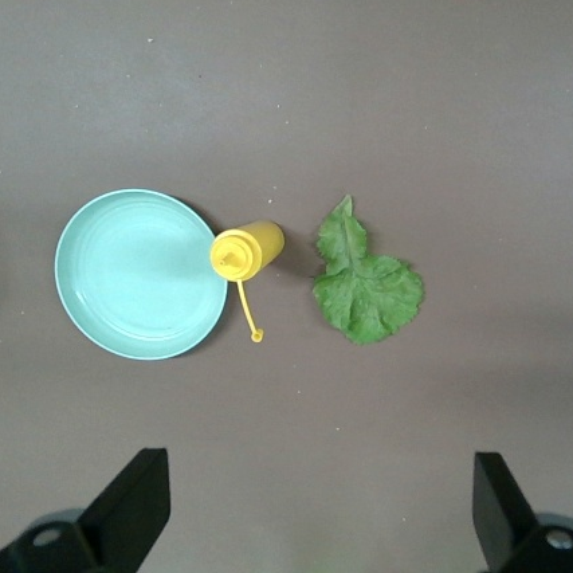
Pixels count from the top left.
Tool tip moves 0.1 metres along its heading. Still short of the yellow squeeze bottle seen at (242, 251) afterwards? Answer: yes
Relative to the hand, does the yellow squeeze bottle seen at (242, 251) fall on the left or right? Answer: left
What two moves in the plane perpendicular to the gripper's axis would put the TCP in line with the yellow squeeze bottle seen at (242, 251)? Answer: left: 0.089 metres, then up: 0.046 metres
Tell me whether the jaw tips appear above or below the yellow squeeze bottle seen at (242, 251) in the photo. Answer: below
